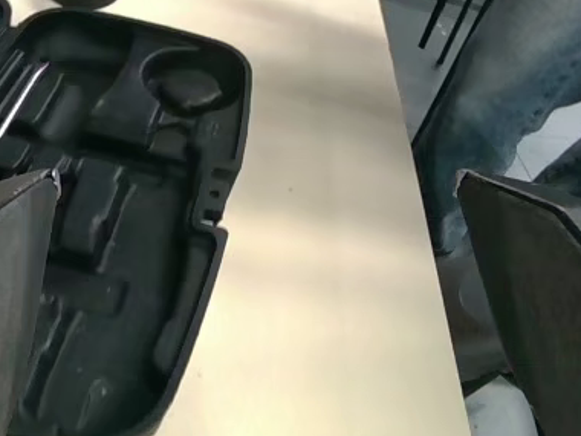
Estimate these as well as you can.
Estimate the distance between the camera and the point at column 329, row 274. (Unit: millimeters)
Approximately 284 millimetres.
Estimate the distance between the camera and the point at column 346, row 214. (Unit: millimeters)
Approximately 310 millimetres.
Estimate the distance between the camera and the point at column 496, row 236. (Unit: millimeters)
Approximately 99 millimetres.
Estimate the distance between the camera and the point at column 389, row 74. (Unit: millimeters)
Approximately 403 millimetres.
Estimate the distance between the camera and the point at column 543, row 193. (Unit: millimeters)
Approximately 90 millimetres.
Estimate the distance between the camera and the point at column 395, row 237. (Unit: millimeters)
Approximately 309 millimetres.
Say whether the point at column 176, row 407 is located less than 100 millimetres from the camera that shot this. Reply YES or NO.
NO
